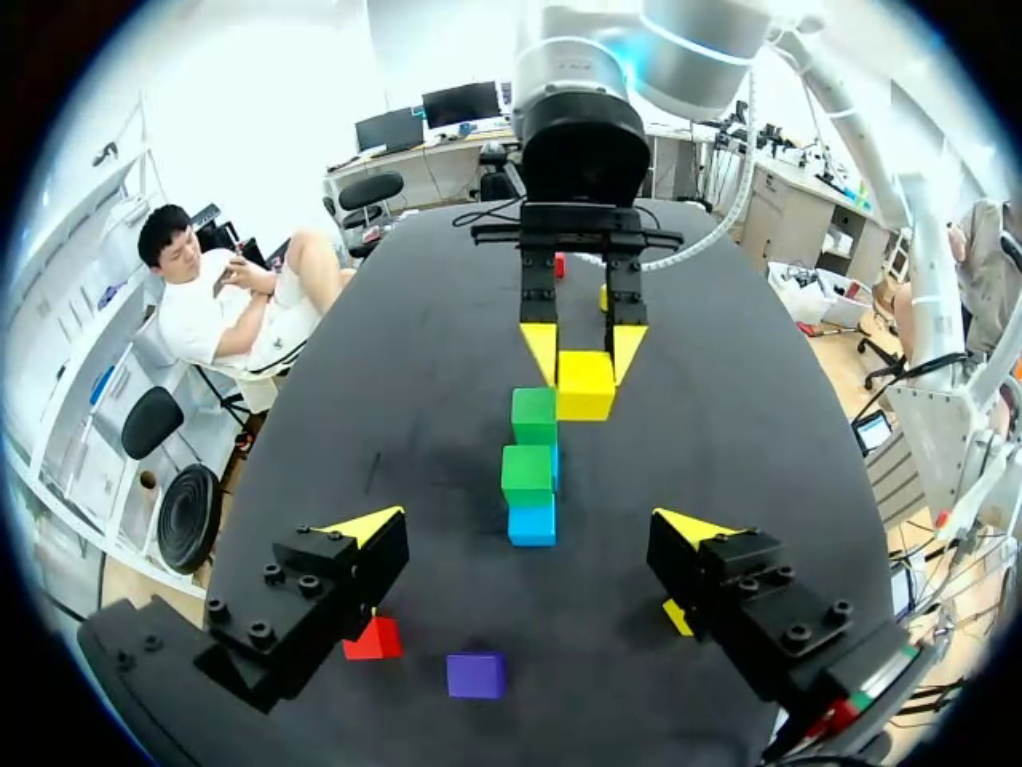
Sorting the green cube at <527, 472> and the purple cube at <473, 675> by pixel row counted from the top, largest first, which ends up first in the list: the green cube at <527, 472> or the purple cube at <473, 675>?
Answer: the purple cube
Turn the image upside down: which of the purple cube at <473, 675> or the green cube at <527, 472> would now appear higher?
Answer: the purple cube
